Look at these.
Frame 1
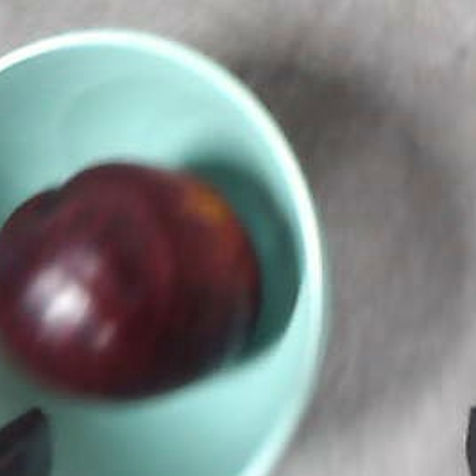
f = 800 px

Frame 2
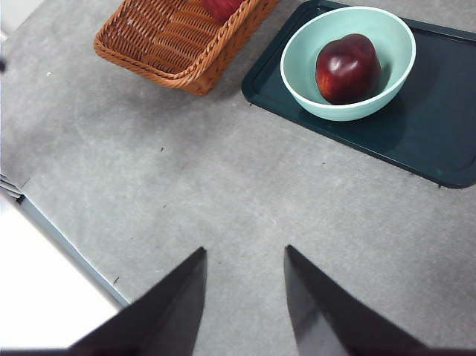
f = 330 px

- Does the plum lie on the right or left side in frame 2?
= right
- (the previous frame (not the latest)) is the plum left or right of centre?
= left
